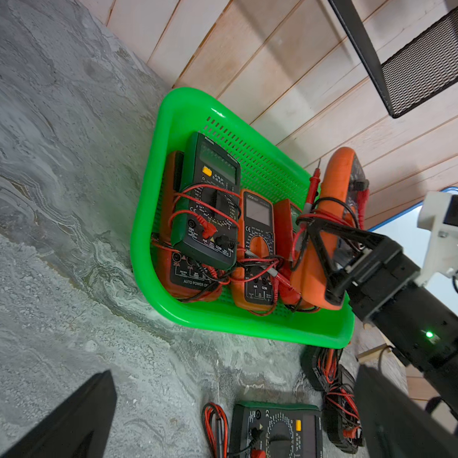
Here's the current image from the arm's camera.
Figure out whether the green-edged multimeter at (212, 166) lies left or right of the hand.
Answer:
left
Figure out whether the green basket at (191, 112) lies left or right of the hand.
Answer:
left
Figure out whether the orange multimeter at (181, 274) lies left or right of the hand.
Answer:
left
How far forward along the approach axis does the green-edged multimeter at (212, 166) sit relative to the gripper's fingertips? Write numbers in words.
Answer:
twenty-seven centimetres
image from the wrist: is it up or down to get on the green basket
Answer:
up
How much approach distance remains between the fingertips and the orange multimeter at (181, 274)? Write numbers in words.
Answer:
eighteen centimetres
vertical gripper-frame offset to the green-edged multimeter at (212, 166)? Write numbers in words.
Answer:
up: one centimetre
